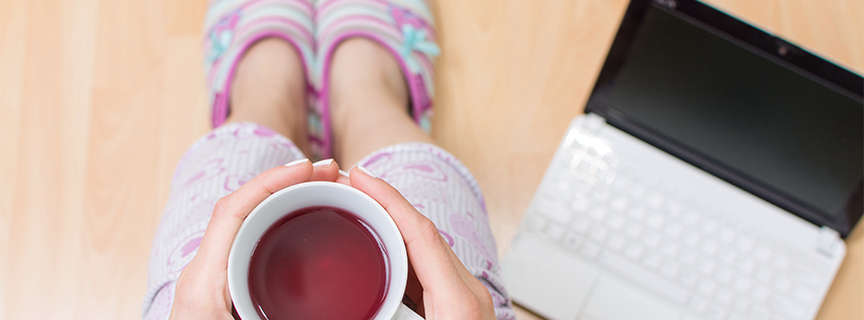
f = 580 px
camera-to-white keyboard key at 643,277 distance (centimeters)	50.0
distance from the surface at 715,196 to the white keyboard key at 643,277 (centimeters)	9.3
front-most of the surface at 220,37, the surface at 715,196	surface at 715,196
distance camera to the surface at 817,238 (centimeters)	49.0
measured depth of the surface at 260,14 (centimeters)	62.5
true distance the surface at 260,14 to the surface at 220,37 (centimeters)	5.5
